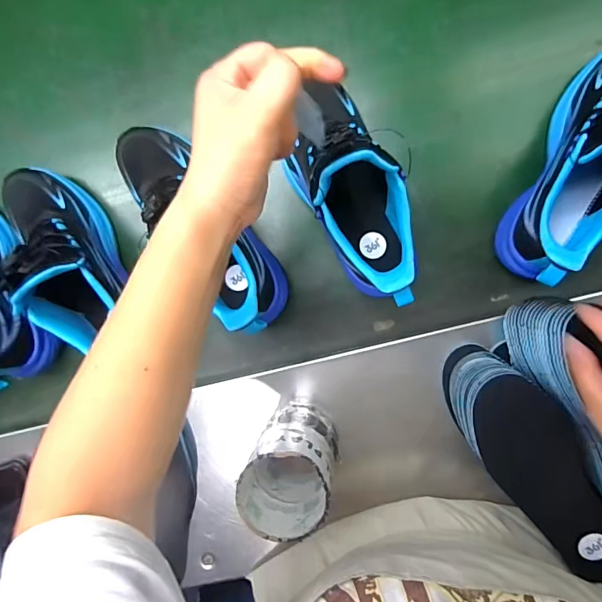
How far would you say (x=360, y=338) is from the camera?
0.477 m

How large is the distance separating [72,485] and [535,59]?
21.54 inches

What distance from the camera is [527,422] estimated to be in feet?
1.186

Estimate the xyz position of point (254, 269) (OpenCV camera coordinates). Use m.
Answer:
(-0.043, -0.029, 0.408)

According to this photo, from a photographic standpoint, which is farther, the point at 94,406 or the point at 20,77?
the point at 20,77

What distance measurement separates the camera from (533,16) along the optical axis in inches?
17.46

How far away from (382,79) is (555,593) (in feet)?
1.497

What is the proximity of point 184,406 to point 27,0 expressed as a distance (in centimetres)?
49.2

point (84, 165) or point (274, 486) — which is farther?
point (84, 165)

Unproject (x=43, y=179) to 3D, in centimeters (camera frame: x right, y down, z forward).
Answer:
(-26.3, -12.3, 45.9)

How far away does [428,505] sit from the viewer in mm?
414

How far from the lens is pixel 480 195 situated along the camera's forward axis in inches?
17.82

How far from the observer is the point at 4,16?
0.493m

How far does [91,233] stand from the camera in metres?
0.455

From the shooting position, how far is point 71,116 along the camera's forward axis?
493 mm

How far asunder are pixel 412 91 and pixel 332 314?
24.8 centimetres

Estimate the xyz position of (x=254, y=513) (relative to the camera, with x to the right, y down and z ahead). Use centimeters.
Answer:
(-4.1, 19.4, 37.9)

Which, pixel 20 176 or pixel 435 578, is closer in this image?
pixel 435 578

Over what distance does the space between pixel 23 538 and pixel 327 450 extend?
0.257 m

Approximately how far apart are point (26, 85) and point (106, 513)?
483 millimetres

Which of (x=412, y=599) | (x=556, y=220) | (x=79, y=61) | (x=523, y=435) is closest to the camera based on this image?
(x=412, y=599)

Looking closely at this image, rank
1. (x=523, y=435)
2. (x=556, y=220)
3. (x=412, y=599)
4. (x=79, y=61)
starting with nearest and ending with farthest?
(x=412, y=599), (x=523, y=435), (x=556, y=220), (x=79, y=61)

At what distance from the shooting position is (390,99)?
1.478 feet
